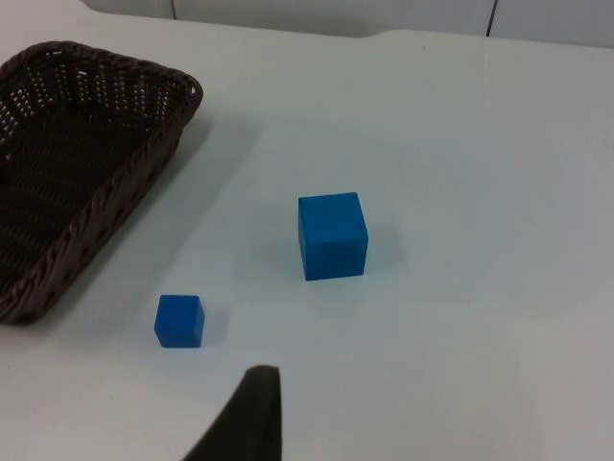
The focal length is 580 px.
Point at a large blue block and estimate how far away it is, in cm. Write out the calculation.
Location: (332, 235)
Edge pixels: (329, 195), (337, 277)
Apparent size = sqrt((337 - 329)^2 + (277 - 195)^2) = 82 px
Real size ≈ 6.8 cm
Distance from the camera = focal length * real size / apparent size = 580 * 6.8 / 82 = 48.1 cm
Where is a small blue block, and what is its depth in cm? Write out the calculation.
Location: (179, 320)
Edge pixels: (179, 295), (179, 348)
Apparent size = 348 - 295 = 53 px
Real size ≈ 4.0 cm
Distance from the camera = focal length * real size / apparent size = 580 * 4.0 / 53 = 43.8 cm
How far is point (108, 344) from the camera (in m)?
0.448
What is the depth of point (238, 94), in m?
0.655
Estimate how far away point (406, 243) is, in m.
0.510
